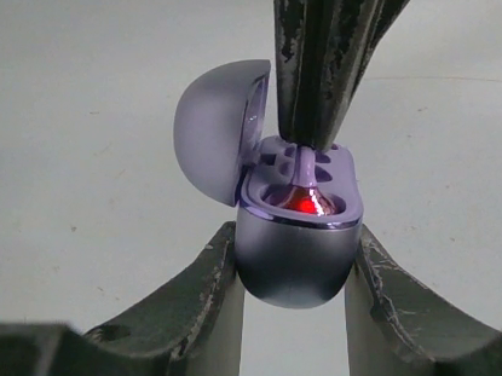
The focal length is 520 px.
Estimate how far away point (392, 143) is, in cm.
41.1
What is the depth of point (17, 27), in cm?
50.7
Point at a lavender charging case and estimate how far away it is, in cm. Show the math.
Pixel: (296, 247)
Edge pixels: (230, 206), (340, 147)
Size in pixels = √((340 − 230)² + (206 − 147)²) = 125 px
Real size ≈ 2.8 cm
Distance = focal length × real size ÷ size in pixels = 520 × 2.8 ÷ 125 = 11.6 cm
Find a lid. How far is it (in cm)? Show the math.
Pixel: (218, 115)
Edge pixels: (209, 195), (226, 65)
Size in pixels = √((226 − 209)² + (195 − 65)²) = 131 px
Real size ≈ 3.0 cm
Distance = focal length × real size ÷ size in pixels = 520 × 3.0 ÷ 131 = 11.9 cm
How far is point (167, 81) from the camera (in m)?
0.459
